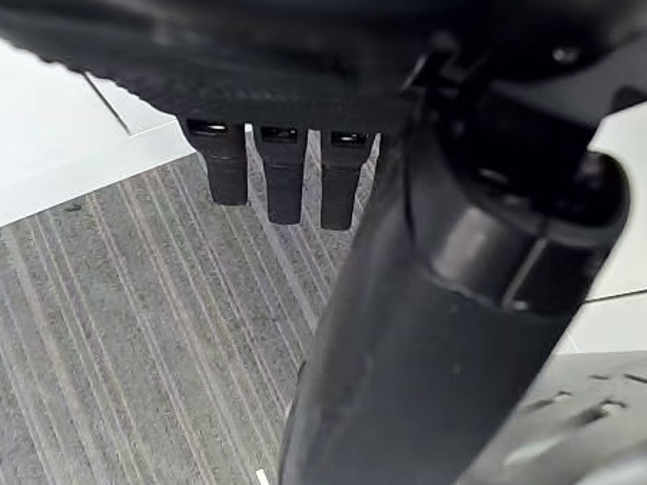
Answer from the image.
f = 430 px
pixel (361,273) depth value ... 62 millimeters
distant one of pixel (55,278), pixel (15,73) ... pixel (55,278)
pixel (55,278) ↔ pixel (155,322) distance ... 149 millimeters
